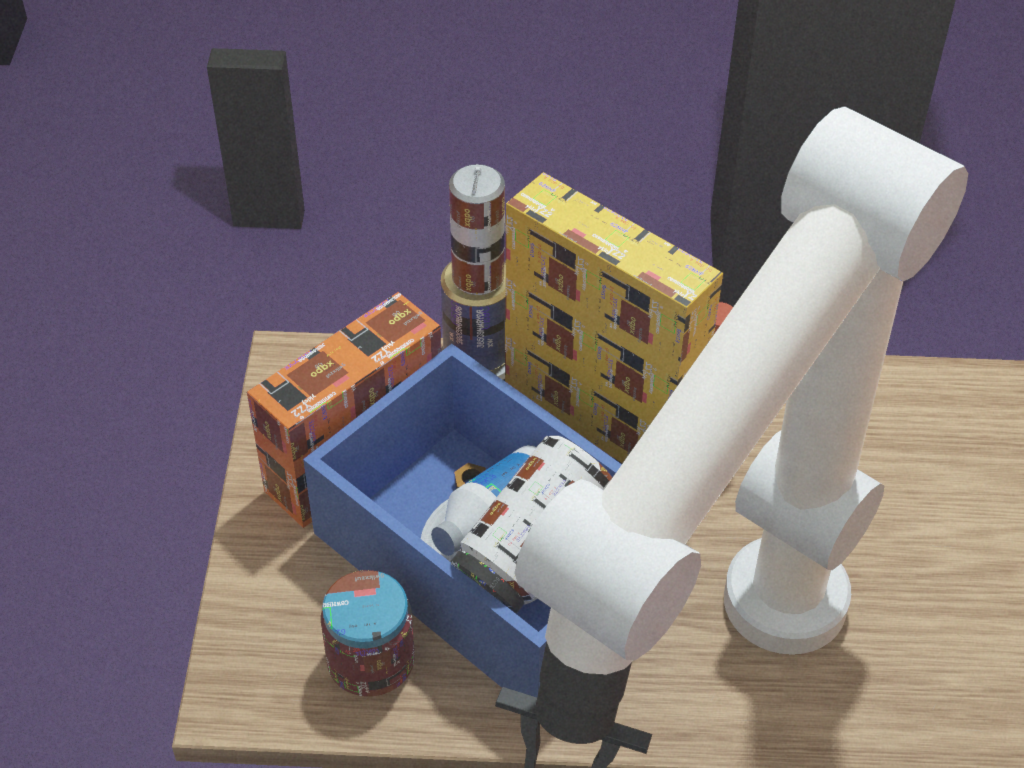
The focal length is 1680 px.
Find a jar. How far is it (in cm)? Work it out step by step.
Pixel: (367, 633)
Edge pixels: (362, 571), (372, 695)
Size in the image = sqrt((372 - 362)**2 + (695 - 571)**2) = 124 px
Real size ~ 11.6 cm
Depth = focal length * real size / size in the image = 1680 * 11.6 / 124 = 157.2 cm
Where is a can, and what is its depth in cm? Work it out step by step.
Pixel: (477, 230)
Edge pixels: (450, 229), (504, 229)
Size in the image = 504 - 450 = 54 px
Real size ~ 5.2 cm
Depth = focal length * real size / size in the image = 1680 * 5.2 / 54 = 161.8 cm
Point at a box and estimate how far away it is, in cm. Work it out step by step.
Pixel: (334, 392)
Edge pixels: (262, 478), (402, 295)
Size in the image = sqrt((402 - 262)**2 + (478 - 295)**2) = 230 px
Real size ~ 22.9 cm
Depth = focal length * real size / size in the image = 1680 * 22.9 / 230 = 167.3 cm
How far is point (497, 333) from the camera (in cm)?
172.5
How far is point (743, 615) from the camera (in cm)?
157.8
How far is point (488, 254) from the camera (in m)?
1.642
